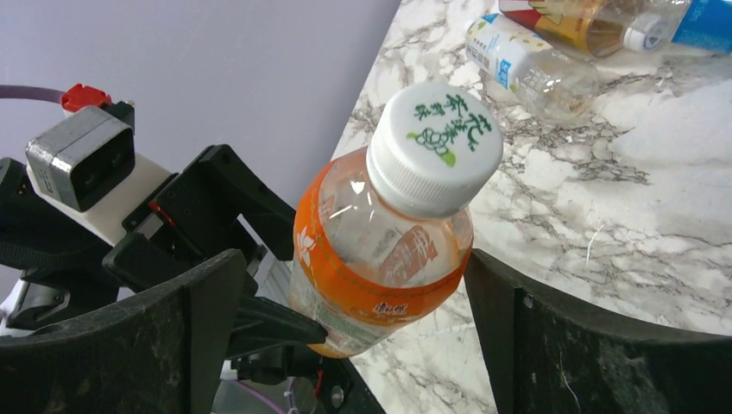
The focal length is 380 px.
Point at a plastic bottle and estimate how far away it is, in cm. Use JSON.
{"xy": [684, 21], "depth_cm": 26.8}
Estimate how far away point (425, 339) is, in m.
0.469
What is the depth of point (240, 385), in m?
0.818
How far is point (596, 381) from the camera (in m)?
0.064
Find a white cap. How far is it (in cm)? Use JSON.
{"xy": [435, 147], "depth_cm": 8.9}
